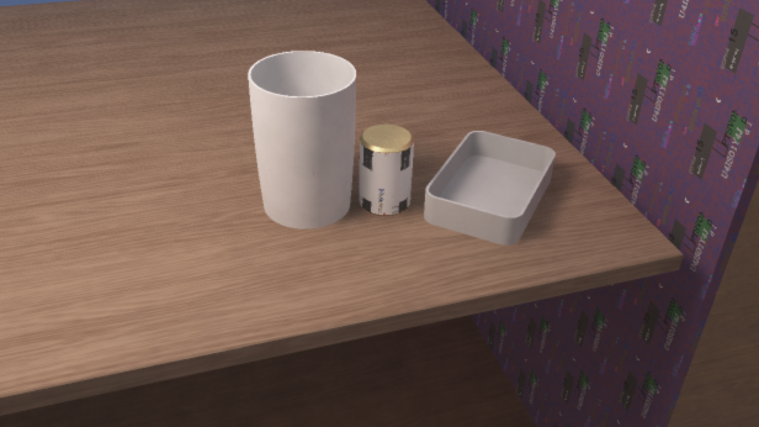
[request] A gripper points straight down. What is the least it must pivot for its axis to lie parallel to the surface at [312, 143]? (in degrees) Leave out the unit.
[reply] 1
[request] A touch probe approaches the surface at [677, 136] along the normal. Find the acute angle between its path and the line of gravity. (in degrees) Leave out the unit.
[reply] 90
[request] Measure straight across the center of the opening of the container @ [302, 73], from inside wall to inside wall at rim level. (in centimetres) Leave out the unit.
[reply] 13.2
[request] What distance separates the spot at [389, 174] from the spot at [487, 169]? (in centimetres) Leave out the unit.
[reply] 21.1
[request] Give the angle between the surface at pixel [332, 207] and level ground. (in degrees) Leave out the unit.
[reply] 86
